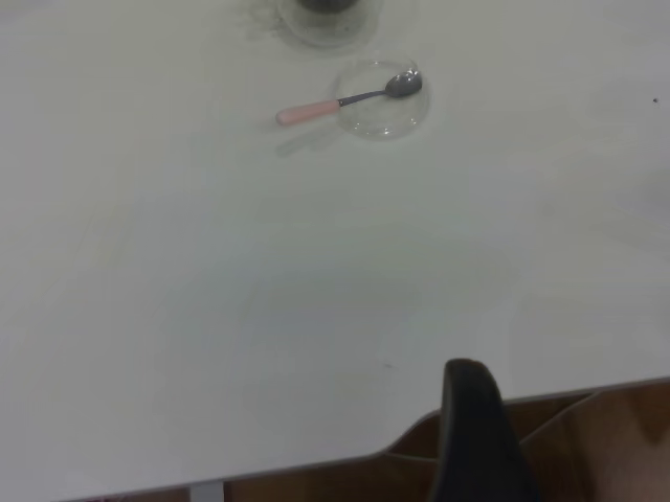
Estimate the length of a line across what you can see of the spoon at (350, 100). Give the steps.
Real size: about 13.5 cm
Endpoints: (280, 123), (421, 79)
Size in the image = sqrt((421 - 280)^2 + (123 - 79)^2) = 148 px
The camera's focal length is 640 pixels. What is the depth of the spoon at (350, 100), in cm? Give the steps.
Depth = focal length * real size / size in the image = 640 * 13.5 / 148 = 58.4 cm
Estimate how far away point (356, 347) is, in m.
0.480
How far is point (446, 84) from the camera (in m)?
0.584
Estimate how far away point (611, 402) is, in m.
1.284
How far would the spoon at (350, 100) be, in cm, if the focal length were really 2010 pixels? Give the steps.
Depth = focal length * real size / size in the image = 2010 * 13.5 / 148 = 183.3 cm
